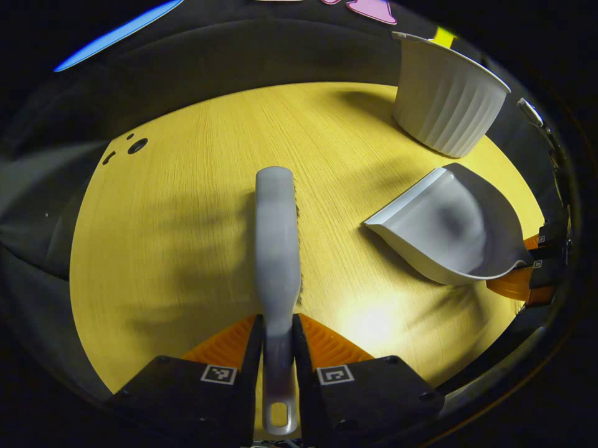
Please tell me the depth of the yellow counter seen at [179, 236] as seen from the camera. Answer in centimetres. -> 19 centimetres
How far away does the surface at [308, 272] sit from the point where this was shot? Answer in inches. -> 7 inches
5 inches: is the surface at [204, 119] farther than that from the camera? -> yes
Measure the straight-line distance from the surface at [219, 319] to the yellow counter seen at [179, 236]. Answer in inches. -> 4 inches
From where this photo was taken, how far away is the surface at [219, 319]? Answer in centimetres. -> 15 centimetres
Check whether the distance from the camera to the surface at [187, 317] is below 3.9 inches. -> no
